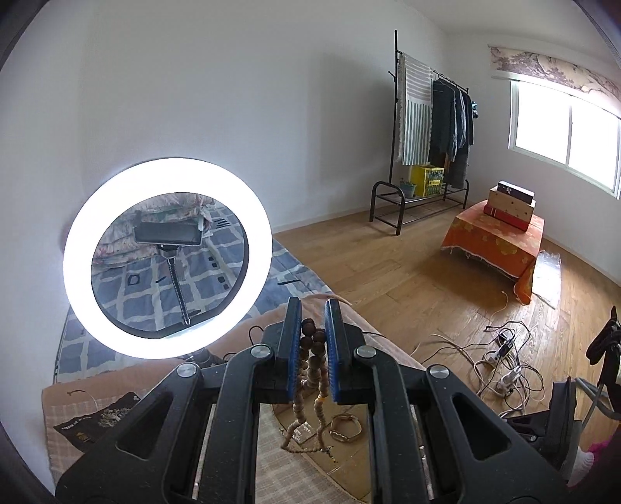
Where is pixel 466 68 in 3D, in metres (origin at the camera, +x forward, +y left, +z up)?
(1.957, -2.013, 2.285)

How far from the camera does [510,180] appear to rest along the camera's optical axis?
6.943 ft

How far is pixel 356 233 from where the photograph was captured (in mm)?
1856

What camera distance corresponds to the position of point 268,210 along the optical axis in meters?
1.756

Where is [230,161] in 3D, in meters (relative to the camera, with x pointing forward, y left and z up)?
(1.441, 0.529, 0.544)

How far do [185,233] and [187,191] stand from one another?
0.041 metres

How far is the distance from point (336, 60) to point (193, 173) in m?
1.930

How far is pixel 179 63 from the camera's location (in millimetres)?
947

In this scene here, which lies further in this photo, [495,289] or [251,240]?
[495,289]

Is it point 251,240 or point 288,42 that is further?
point 288,42

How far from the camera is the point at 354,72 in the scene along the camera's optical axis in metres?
1.606

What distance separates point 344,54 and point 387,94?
23.91 inches

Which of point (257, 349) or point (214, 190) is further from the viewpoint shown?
point (214, 190)

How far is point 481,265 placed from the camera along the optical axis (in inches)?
55.77

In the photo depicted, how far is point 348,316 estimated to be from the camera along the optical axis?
641 millimetres

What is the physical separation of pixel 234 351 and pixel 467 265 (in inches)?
62.33

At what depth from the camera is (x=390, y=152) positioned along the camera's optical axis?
2181 millimetres

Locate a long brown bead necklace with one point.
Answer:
(310, 360)
